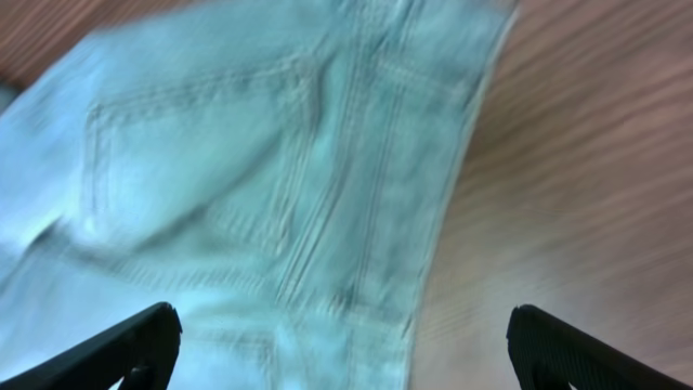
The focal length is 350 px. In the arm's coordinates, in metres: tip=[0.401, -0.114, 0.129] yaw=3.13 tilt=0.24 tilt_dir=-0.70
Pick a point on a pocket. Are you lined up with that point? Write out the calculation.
Pocket: at (198, 142)
Going straight down, the gripper lands at: (384, 191)
Offset right in the picture ≈ -0.130 m
Offset up in the picture ≈ 0.026 m
Picture right, in the arm's axes = (cos(yaw), sin(yaw)) = (cos(3.13), sin(3.13)) = (-1.000, 0.012)
Picture up, in the arm's axes = (-sin(yaw), cos(yaw)) = (-0.012, -1.000)
Move = offset right × picture right + offset up × picture up = -0.130 × (-1.000, 0.012) + 0.026 × (-0.012, -1.000) = (0.130, -0.028) m
New position = tip + move = (0.401, -0.114) + (0.130, -0.028) = (0.531, -0.142) m
Distance to move = √(0.130² + (-0.028)²) = 0.133 m
Lined up (within 0.02 m)? 0.133 ≥ 0.02, so no
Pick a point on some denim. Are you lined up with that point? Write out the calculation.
Denim: at (234, 142)
Going straight down, the gripper lands at: (384, 191)
Offset right in the picture ≈ -0.102 m
Offset up in the picture ≈ 0.028 m
Picture right, in the arm's axes = (cos(yaw), sin(yaw)) = (cos(3.13), sin(3.13)) = (-1.000, 0.012)
Picture up, in the arm's axes = (-sin(yaw), cos(yaw)) = (-0.012, -1.000)
Move = offset right × picture right + offset up × picture up = -0.102 × (-1.000, 0.012) + 0.028 × (-0.012, -1.000) = (0.102, -0.029) m
New position = tip + move = (0.401, -0.114) + (0.102, -0.029) = (0.503, -0.143) m
Distance to move = √(0.102² + (-0.029)²) = 0.106 m
Lined up (within 0.02 m)? 0.106 ≥ 0.02, so no
